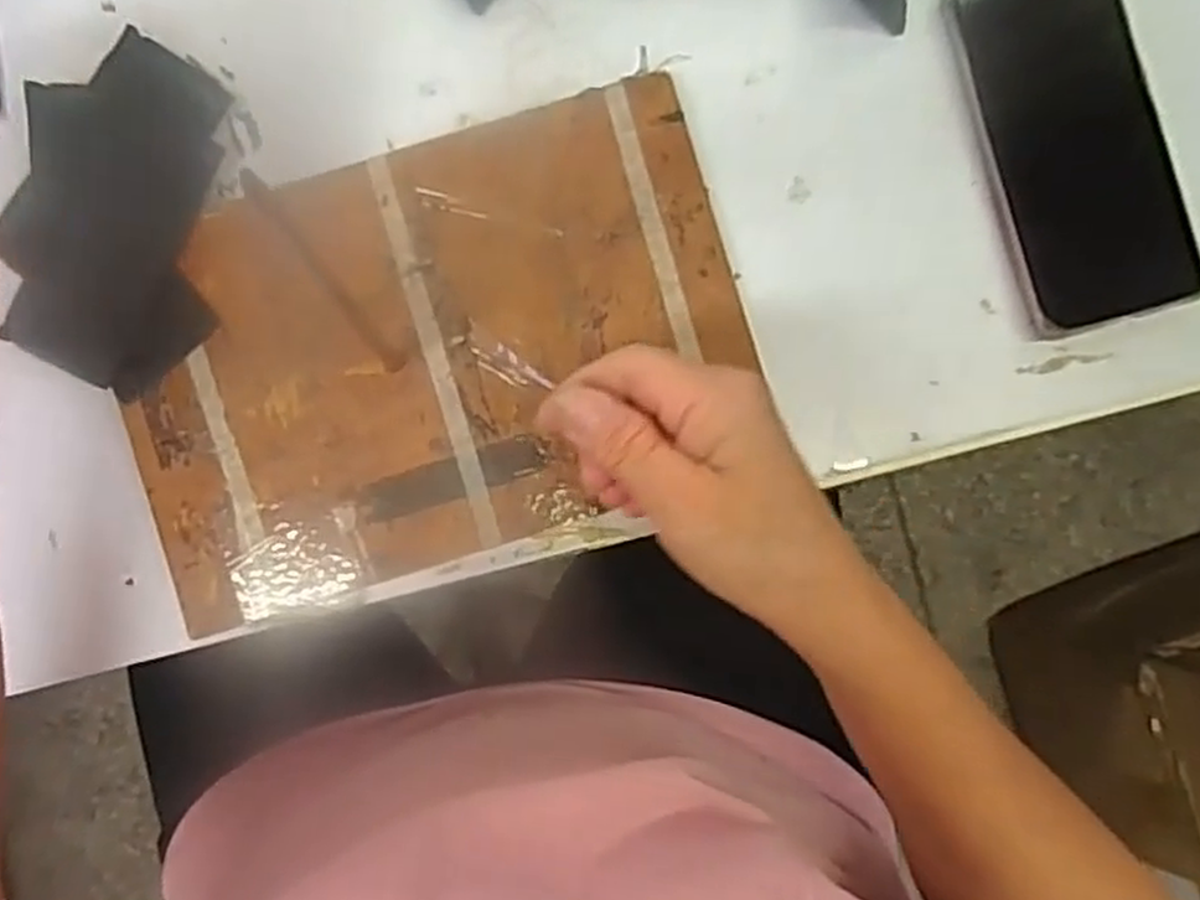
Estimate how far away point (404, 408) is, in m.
0.392
